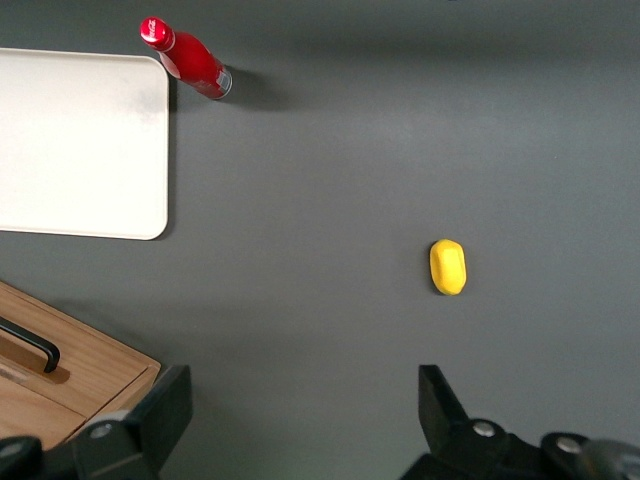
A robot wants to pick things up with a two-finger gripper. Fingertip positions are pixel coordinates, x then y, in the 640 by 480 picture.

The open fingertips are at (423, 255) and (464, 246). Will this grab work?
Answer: Yes

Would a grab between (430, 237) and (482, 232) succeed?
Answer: No

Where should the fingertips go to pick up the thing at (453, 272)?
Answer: [[423, 267], [466, 264]]

